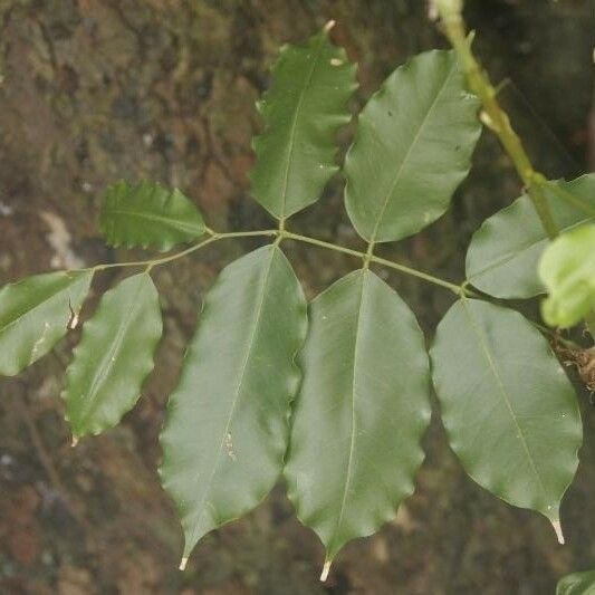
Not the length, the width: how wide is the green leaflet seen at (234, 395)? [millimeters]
31 mm
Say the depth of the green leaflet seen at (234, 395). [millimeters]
363 mm
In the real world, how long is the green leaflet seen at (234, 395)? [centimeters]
9.3 cm
